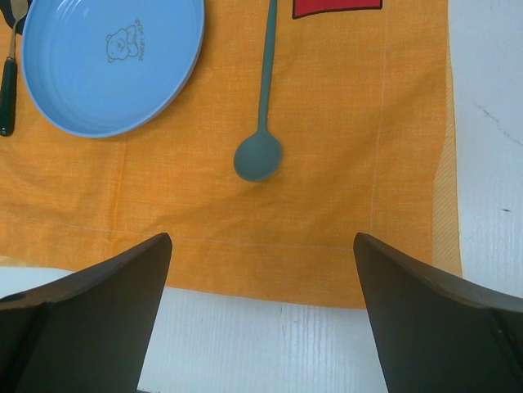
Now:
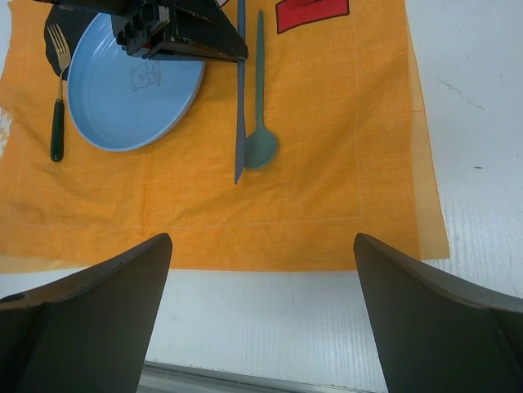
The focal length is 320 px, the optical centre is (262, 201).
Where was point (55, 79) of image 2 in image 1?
[6, 30]
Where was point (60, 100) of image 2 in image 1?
[13, 59]
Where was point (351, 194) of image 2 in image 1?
[362, 223]
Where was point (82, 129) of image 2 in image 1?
[40, 103]
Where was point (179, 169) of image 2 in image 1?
[160, 167]
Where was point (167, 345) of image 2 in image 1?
hidden
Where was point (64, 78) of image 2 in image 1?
[18, 31]
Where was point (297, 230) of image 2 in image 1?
[296, 256]
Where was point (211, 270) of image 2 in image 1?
[190, 289]
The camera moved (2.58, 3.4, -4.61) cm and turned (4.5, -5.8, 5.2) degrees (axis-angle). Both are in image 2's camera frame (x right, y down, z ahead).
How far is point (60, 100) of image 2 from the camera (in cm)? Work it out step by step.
Match in image 1: (13, 59)
Lens distortion: small
With the camera's turn undone = (13, 59) rotated by (-4.5, 5.8, -5.2) degrees = (58, 116)
Disparity in y = 116 − 100 = 16 px
Pixels from centre = 116 − 201 = -85 px
Depth = (focal length × move down − pixels from centre × move ahead) ÷ disparity = (320 × 3.4 − (-85) × (-4.61)) ÷ 16 = (1088 − 391.85) ÷ 16 = 696.15 ÷ 16 = 43.5 cm
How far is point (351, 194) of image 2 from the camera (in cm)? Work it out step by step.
Match in image 1: (362, 223)
Lens distortion: small
With the camera's turn undone = (362, 223) rotated by (-4.5, 5.8, -5.2) degrees = (403, 239)
Disparity in x = 403 − 351 = 52 px
Pixels from centre = 403 − 262 = 141 px
Depth = (focal length × move right − pixels from centre × move ahead) ÷ disparity = (320 × 2.58 − 141 × (-4.61)) ÷ 52 = (825.6 − (-650.01)) ÷ 52 = 1475.61 ÷ 52 = 28.4 cm
